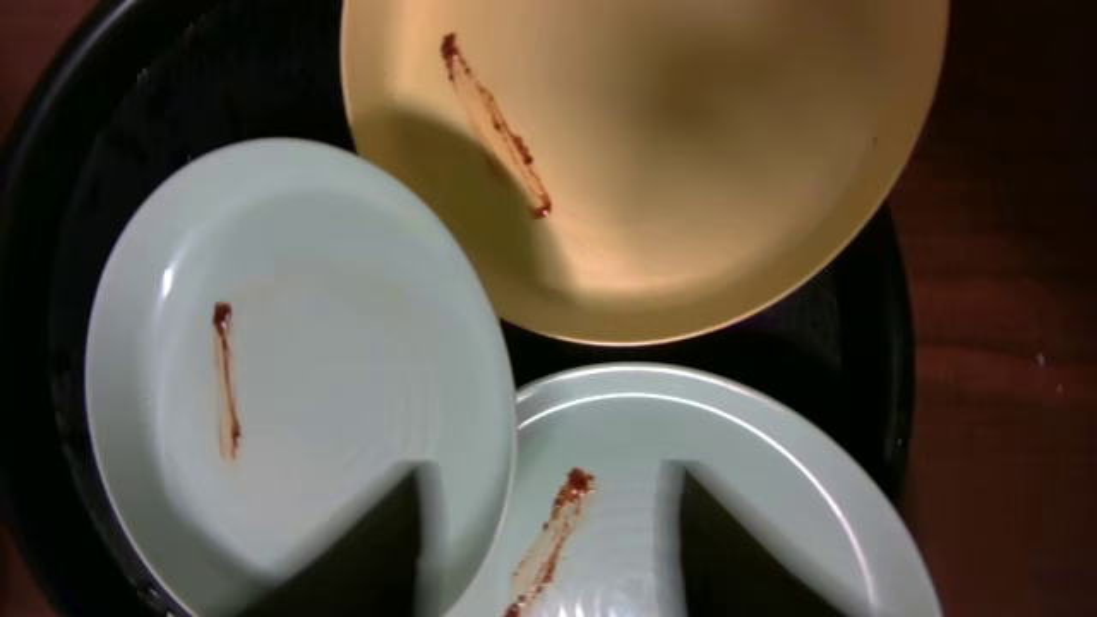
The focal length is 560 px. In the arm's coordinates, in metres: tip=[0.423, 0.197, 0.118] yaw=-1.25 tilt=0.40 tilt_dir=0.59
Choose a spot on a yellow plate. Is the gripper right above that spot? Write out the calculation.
Yellow plate: pixel (717, 117)
Spot straight below the gripper: (578, 390)
Gap right in the image ≈ 0.048 m
Gap up in the image ≈ 0.096 m
Image right, in the arm's axes = (cos(yaw), sin(yaw)) = (cos(-1.25), sin(-1.25)) = (0.315, -0.949)
Image up, in the arm's axes = (-sin(yaw), cos(yaw)) = (0.949, 0.315)
Move = gap right × image right + gap up × image up = 0.048 × (0.315, -0.949) + 0.096 × (0.949, 0.315) = (0.106, -0.015) m
New position = tip + move = (0.423, 0.197) + (0.106, -0.015) = (0.529, 0.182) m
Distance to move = √(0.106² + (-0.015)²) = 0.107 m
Lined up (within 0.02 m)? 0.107 ≥ 0.02, so no
